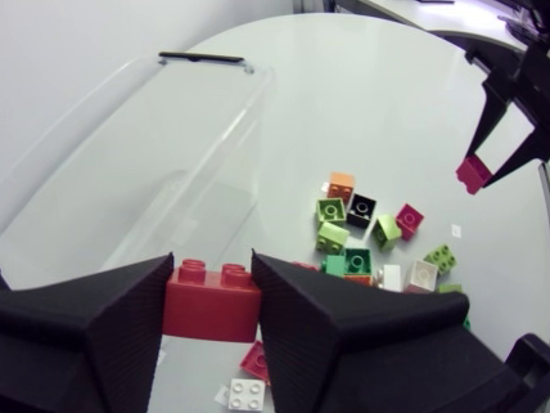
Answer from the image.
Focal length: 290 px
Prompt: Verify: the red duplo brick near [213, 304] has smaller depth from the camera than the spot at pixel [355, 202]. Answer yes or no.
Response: yes

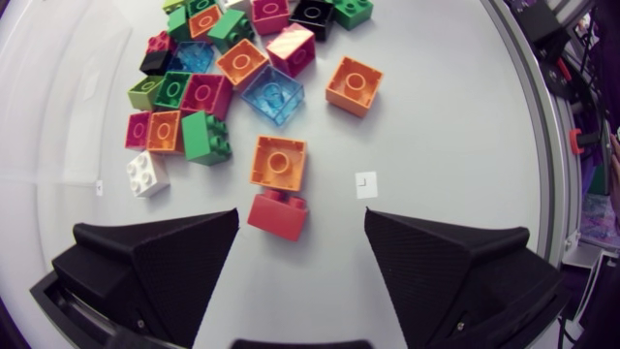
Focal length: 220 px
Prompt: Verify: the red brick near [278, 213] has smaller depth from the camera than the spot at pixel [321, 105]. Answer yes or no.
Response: yes

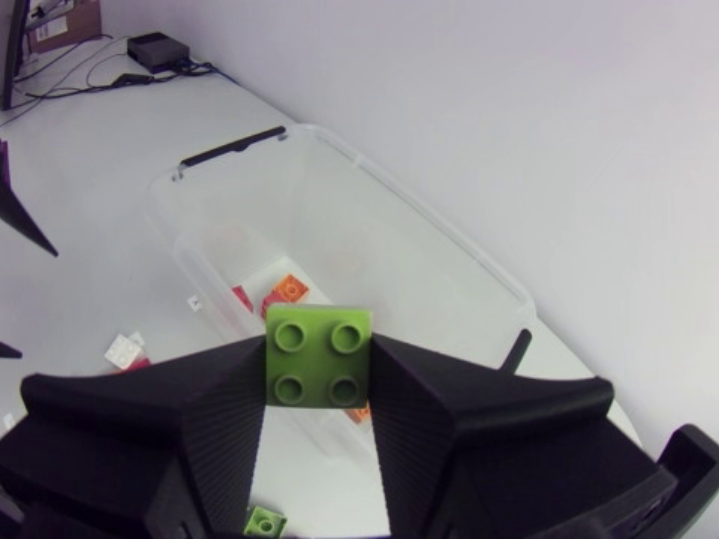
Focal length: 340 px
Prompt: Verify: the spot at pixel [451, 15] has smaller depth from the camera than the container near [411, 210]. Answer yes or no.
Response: no

